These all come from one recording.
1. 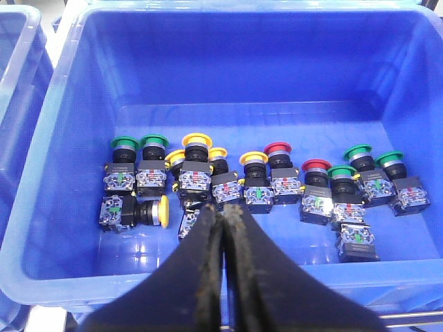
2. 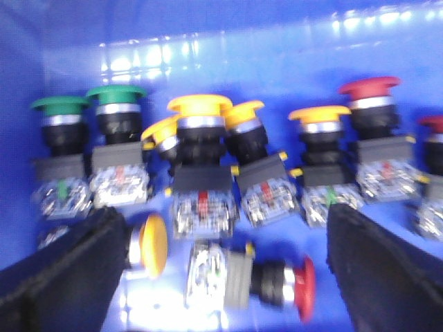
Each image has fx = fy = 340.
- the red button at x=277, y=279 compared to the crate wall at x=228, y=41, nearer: The red button.
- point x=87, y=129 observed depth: 23 centimeters.
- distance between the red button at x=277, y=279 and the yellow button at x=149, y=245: 8 centimeters.
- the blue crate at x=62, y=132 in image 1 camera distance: 30 centimeters.
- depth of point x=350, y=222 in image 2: 9 centimeters.
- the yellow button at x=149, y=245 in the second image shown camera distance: 21 centimeters.
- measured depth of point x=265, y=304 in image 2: 21 centimeters.
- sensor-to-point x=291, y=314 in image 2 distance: 24 centimeters.
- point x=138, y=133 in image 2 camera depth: 22 centimeters.
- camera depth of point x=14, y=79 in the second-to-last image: 32 centimeters.
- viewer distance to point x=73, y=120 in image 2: 22 centimeters.
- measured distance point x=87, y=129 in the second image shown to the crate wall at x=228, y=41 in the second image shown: 12 centimeters.
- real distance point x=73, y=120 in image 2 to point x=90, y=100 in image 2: 2 centimeters.
